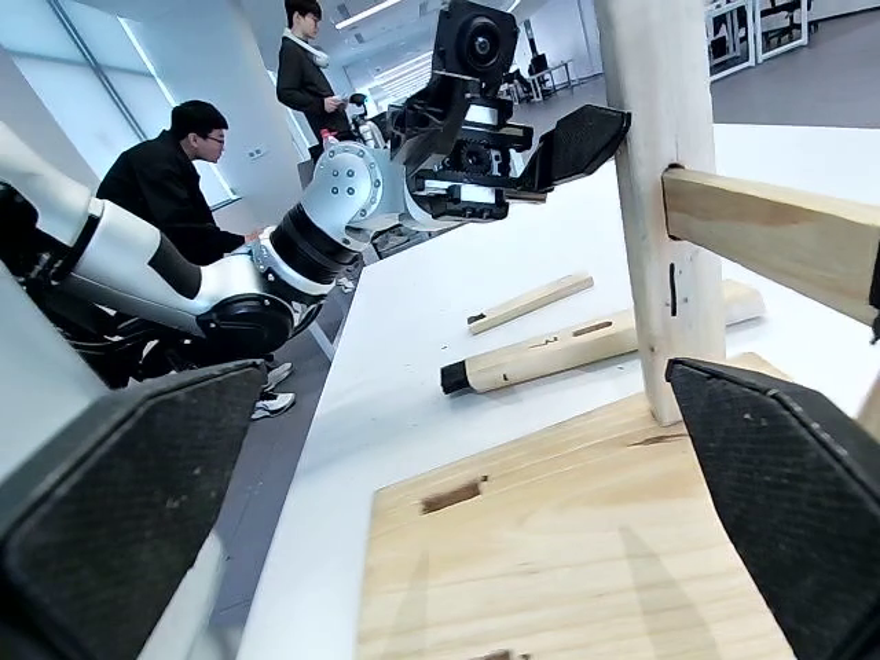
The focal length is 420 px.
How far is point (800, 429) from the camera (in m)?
0.06
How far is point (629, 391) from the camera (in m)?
0.28
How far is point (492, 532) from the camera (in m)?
0.23
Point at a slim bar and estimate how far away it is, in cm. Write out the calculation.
Position in the image: (530, 301)
Edge pixels: (469, 327), (590, 276)
Size in the image = √((590 − 469)² + (327 − 276)²) = 131 px
Physical size ≈ 13.3 cm
Distance = focal length × physical size ÷ size in the image = 420 × 13.3 ÷ 131 = 42.6 cm
